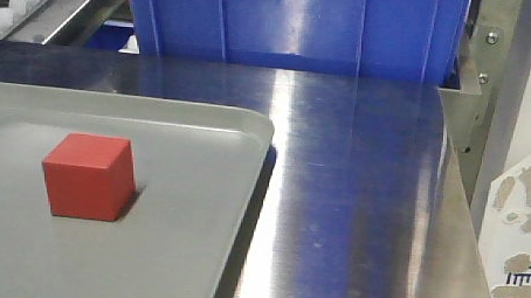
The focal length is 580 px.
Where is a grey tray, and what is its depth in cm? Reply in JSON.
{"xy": [66, 290], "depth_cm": 28.3}
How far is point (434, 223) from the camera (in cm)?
36.7
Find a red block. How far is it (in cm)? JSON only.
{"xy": [89, 173], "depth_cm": 31.0}
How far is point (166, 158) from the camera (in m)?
0.399
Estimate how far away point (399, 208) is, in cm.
38.0
